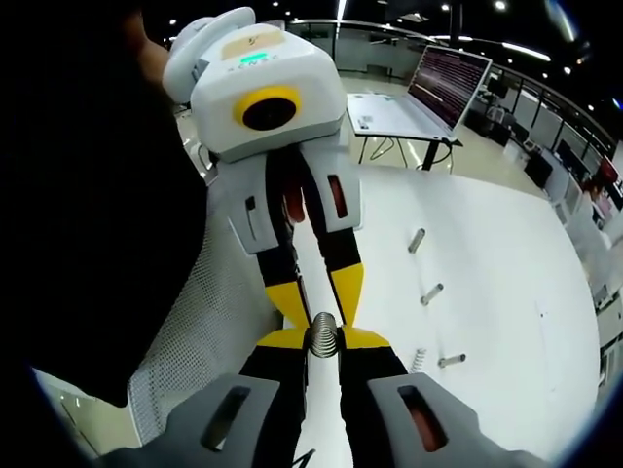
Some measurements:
Say how far the surface at (381,181) is from the open laptop @ (429,94). Use mm.
Answer: 334 millimetres
Can you measure the held spring @ (323,336) to the surface at (334,370) in mm?
Answer: 182 millimetres
Please report the distance between the lens and the surface at (344,130). Use mm.
Answer: 114 millimetres
which of the held spring @ (323,336) and the open laptop @ (429,94) does the camera see from farther away
Answer: The open laptop
Does the camera see the surface at (358,133) from a shorter distance than the surface at (212,111)? Write 1 for yes and 0 for no.
Answer: 0
Give me the depth of the surface at (373,244). Use mm.
Answer: 375 millimetres
Depth to the surface at (334,370), please. Use mm.
Answer: 242 millimetres
distance camera the surface at (367,192)
Use mm.
Answer: 467 millimetres
